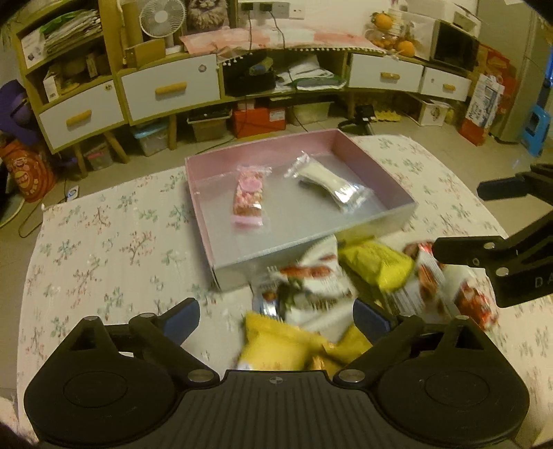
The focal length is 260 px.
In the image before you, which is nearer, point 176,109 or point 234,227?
point 234,227

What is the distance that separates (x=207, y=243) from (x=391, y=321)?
200mm

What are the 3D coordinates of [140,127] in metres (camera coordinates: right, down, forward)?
(-0.569, -0.465, 0.894)

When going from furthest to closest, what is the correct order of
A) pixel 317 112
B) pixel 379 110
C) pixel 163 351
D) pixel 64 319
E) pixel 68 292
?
pixel 379 110, pixel 317 112, pixel 68 292, pixel 64 319, pixel 163 351

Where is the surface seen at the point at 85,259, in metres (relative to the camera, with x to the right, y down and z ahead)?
(-0.266, 0.028, 0.285)

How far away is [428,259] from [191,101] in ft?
3.188

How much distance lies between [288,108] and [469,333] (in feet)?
3.849

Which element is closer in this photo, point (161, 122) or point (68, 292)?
point (68, 292)

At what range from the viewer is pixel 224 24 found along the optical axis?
83.3 cm

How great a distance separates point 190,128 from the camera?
3.602 ft

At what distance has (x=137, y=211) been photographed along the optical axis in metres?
0.339

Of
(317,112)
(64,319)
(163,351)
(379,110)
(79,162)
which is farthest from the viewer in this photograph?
(379,110)

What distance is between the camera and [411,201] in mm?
291

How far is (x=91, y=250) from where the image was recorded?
11.57 inches

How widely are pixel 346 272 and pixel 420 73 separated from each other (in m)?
1.333

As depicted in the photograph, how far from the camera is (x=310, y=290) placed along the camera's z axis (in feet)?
0.698

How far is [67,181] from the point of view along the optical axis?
903 mm

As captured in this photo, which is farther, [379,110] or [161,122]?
[379,110]

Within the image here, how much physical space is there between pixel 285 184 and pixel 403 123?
1283 millimetres

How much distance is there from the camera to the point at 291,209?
0.338 m

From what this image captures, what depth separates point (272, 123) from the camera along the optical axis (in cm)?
106.5

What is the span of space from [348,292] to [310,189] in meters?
0.175

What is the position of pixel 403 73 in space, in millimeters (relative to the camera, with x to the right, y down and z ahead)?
(625, -821, 977)
